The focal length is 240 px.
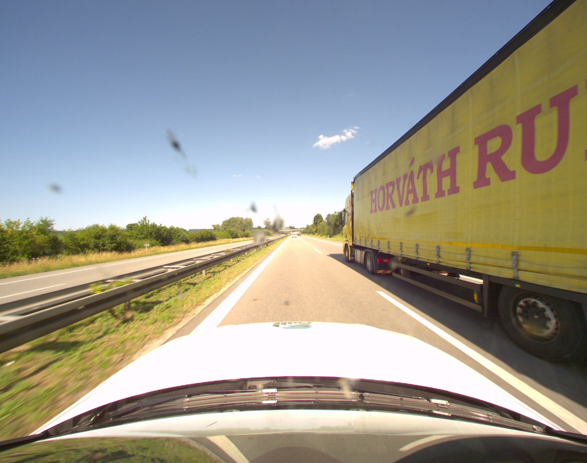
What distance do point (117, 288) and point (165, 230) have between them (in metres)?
44.7

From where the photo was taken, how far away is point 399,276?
7.00 metres

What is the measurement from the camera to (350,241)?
39.5 feet

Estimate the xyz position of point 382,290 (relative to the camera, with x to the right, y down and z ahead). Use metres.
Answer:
(2.33, 1.52, 6.25)

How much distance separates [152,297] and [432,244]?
650cm

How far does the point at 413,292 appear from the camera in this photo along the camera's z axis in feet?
19.6

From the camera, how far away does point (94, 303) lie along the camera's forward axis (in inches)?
135

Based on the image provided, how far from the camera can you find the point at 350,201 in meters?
12.0

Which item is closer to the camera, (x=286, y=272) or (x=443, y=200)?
(x=443, y=200)

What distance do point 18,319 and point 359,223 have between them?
32.7 ft

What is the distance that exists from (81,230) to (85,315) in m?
35.6

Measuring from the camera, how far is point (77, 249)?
2804 centimetres

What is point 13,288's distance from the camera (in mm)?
8399

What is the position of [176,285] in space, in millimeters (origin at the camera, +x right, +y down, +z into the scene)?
(-3400, 1572, 6868)

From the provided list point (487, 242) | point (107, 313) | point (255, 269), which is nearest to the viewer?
point (487, 242)

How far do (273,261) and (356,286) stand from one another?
6.80 m

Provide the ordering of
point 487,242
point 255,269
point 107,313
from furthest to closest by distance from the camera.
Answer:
point 255,269 > point 107,313 > point 487,242

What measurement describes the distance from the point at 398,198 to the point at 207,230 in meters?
66.2

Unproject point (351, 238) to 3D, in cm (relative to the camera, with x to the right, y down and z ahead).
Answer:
(277, 33, 1141)

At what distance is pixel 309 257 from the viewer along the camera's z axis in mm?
14614

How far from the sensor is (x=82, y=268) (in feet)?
48.3

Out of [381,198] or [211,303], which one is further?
[381,198]

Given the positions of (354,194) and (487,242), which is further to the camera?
(354,194)
